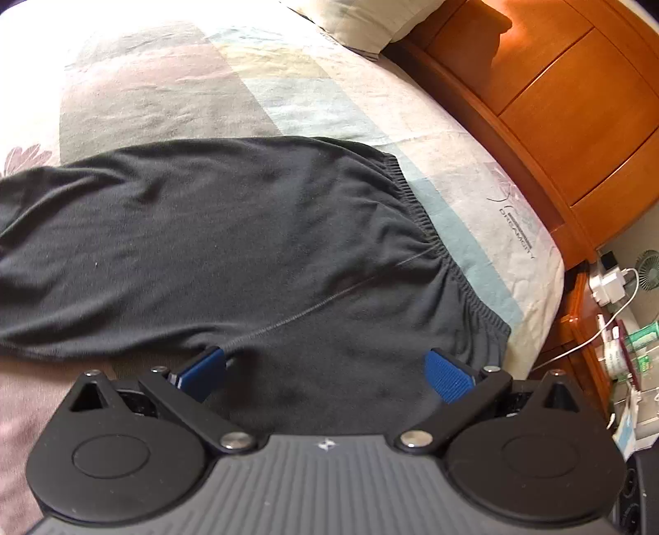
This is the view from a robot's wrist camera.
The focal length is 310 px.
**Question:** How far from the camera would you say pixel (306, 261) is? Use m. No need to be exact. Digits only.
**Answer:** 0.25

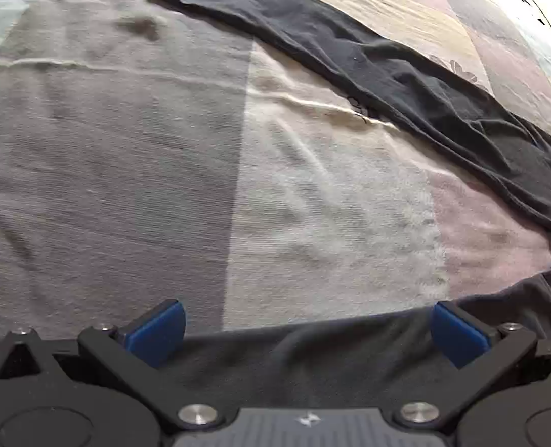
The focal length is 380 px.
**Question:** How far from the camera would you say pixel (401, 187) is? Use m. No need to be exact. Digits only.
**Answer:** 0.30

